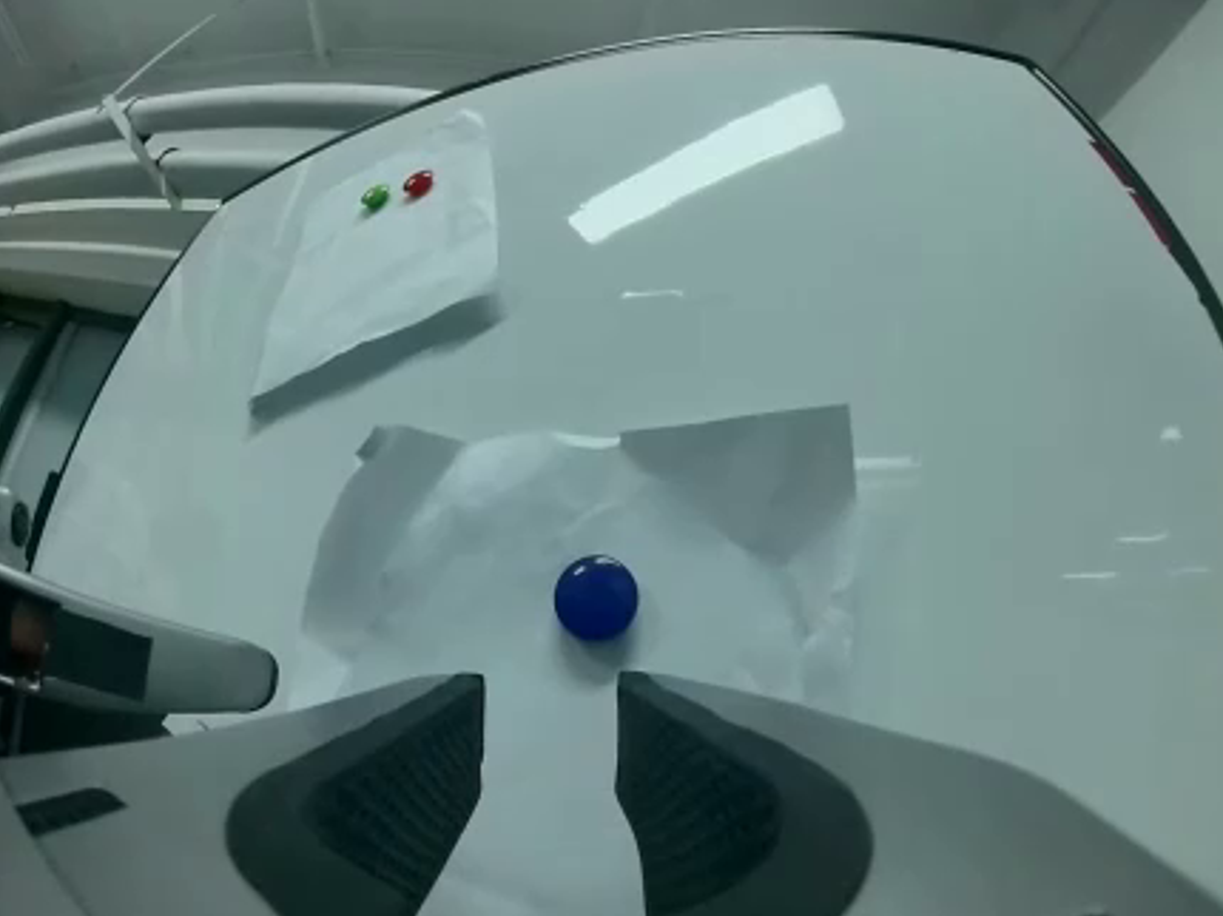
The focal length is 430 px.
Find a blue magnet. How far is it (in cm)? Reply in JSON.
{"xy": [595, 598], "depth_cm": 14.0}
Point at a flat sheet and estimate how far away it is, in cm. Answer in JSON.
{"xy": [473, 510], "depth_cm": 17.6}
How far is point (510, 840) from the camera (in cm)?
11.8
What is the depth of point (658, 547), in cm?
14.8
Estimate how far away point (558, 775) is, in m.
0.125
